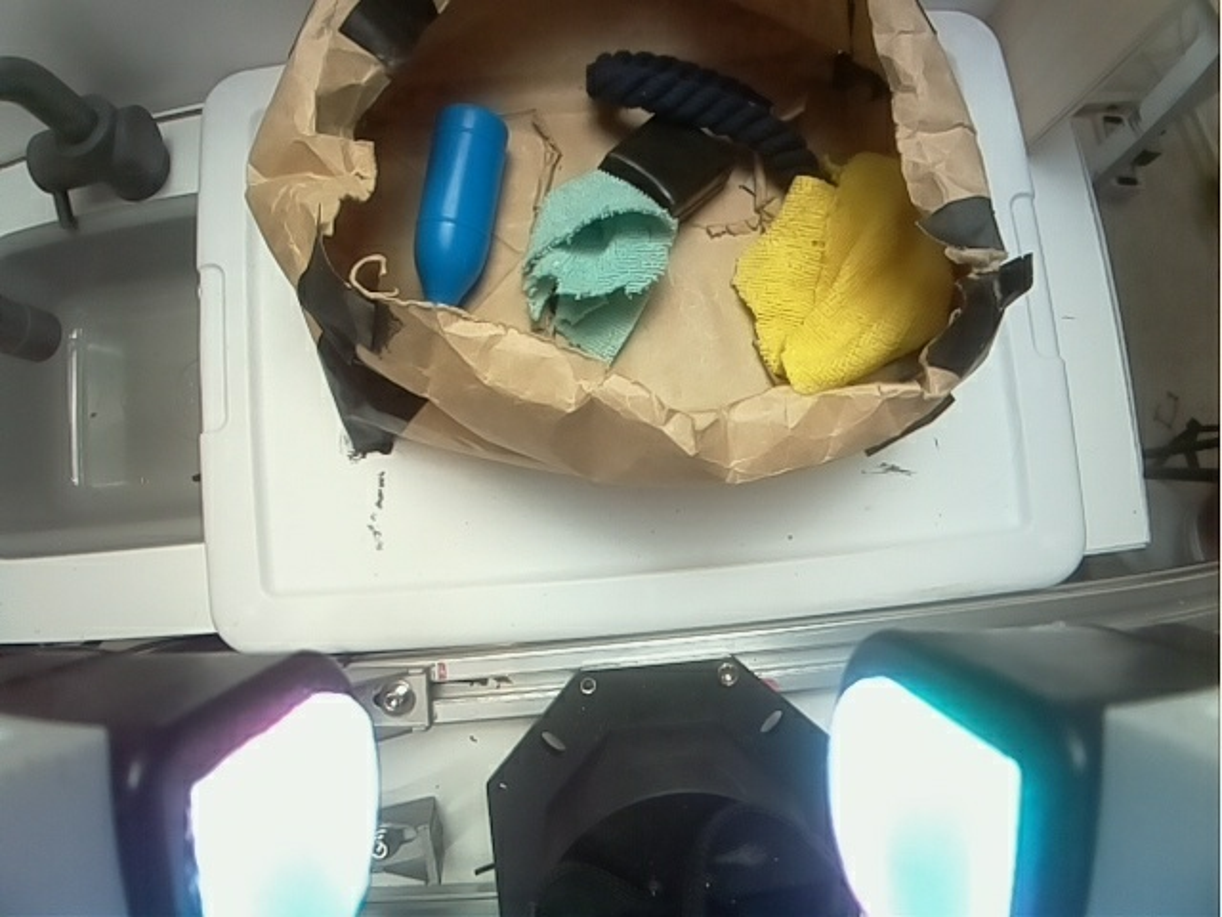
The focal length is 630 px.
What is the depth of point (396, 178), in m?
0.299
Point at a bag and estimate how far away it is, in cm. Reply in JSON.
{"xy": [575, 392], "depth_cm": 17.9}
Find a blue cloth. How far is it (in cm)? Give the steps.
Pixel: (602, 258)
Endpoints: (553, 330), (632, 186)
Span in the image = √((632 − 553)² + (330 − 186)²) = 164 px
Physical span ≈ 6.9 cm
Depth = focal length × physical span / span in the image = 630 × 6.9 / 164 = 26.5 cm
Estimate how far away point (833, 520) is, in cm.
27.9
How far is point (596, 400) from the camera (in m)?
0.177
